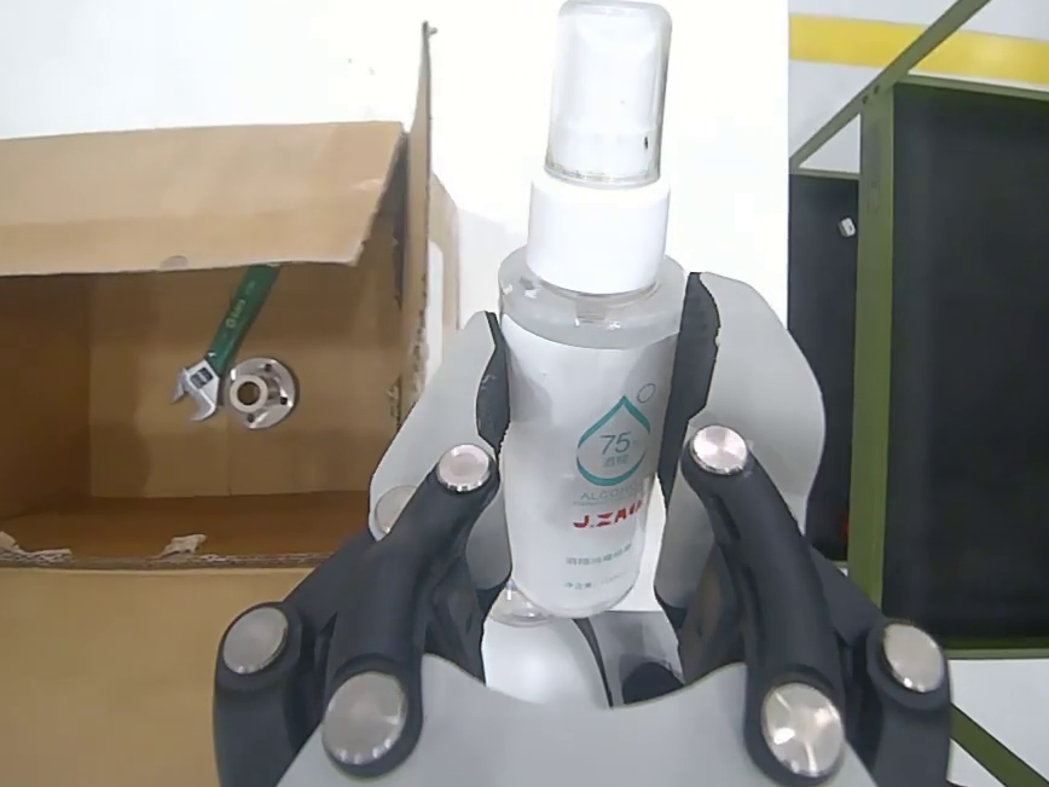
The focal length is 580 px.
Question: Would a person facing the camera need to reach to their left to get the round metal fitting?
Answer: No

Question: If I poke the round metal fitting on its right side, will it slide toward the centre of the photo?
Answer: No

